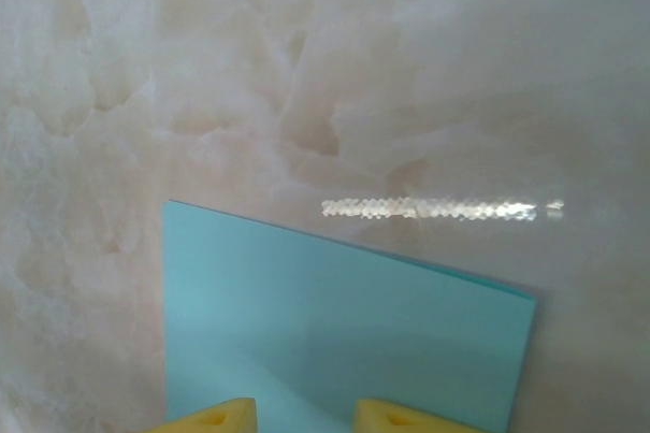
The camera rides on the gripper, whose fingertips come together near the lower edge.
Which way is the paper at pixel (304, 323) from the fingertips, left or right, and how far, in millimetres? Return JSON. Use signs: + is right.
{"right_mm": -1}

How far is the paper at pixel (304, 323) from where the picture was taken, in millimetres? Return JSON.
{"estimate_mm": 96}

